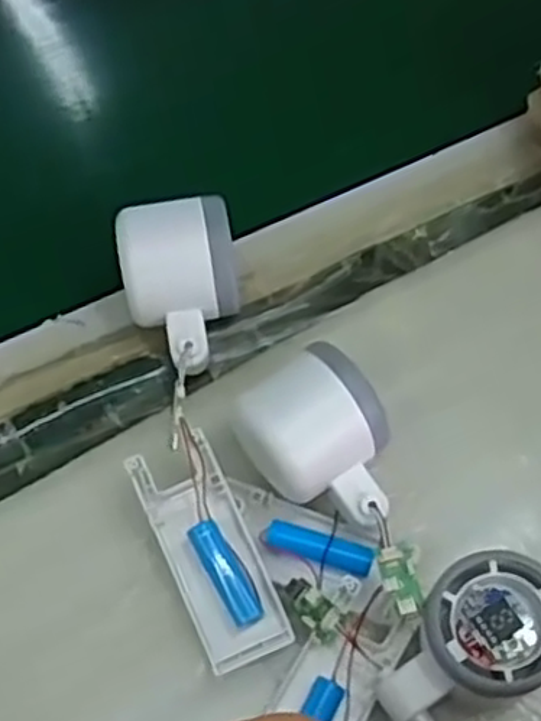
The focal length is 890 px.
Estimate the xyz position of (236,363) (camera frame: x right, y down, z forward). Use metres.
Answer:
(-0.018, 0.003, 0.464)

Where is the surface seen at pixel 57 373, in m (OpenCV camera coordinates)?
(-0.107, 0.008, 0.453)

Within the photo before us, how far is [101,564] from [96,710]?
6.5 centimetres

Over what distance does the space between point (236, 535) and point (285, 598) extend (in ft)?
0.119

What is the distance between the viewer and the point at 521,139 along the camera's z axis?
0.539 metres

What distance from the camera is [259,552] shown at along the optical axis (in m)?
0.396

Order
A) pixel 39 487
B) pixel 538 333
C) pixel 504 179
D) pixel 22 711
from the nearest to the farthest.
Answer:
pixel 22 711
pixel 39 487
pixel 538 333
pixel 504 179

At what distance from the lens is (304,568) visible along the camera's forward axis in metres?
0.390

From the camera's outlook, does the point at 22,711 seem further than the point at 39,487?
No

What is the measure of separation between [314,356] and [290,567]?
0.312ft

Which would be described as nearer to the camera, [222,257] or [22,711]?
[22,711]

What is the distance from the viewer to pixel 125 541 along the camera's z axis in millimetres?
402

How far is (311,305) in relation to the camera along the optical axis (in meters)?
0.476

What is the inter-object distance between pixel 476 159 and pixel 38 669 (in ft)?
1.202

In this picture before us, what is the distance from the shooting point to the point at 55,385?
451 mm

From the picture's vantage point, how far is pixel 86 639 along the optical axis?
15.11 inches

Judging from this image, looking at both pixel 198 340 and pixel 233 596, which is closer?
pixel 233 596

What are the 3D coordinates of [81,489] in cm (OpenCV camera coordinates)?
(-8.9, 6.1, 41.5)

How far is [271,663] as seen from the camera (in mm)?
378

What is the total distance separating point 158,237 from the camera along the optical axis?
0.436 meters

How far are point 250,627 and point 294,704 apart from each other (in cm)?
3.8

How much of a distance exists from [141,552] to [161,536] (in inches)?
0.47

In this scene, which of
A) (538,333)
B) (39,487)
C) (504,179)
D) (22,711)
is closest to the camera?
(22,711)
